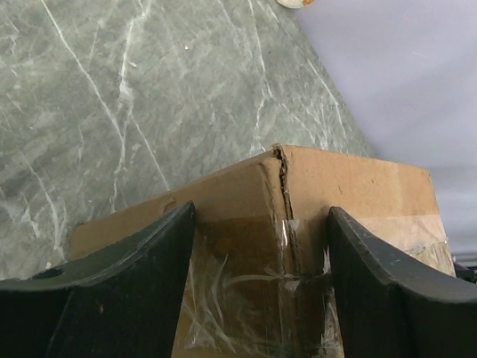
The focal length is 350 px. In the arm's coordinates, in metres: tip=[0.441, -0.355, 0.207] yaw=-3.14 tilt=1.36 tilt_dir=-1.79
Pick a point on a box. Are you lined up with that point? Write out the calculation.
Box: pixel (258, 322)
Spot straight below the gripper: (259, 212)
Gap right in the image ≈ -0.007 m
Gap up in the image ≈ -0.044 m
Image right, in the arm's axes = (cos(yaw), sin(yaw)) = (cos(-3.14), sin(-3.14)) = (-1.000, -0.002)
Image up, in the arm's axes = (-sin(yaw), cos(yaw)) = (0.002, -1.000)
Move = gap right · image right + gap up · image up = -0.007 · (-1.000, -0.002) + (-0.044) · (0.002, -1.000) = (0.007, 0.044) m
New position = tip + move = (0.441, -0.355) + (0.007, 0.044) = (0.448, -0.311) m
Distance to move = √(0.007² + 0.044²) = 0.045 m
Lined up (within 0.02 m)? 0.045 ≥ 0.02, so no
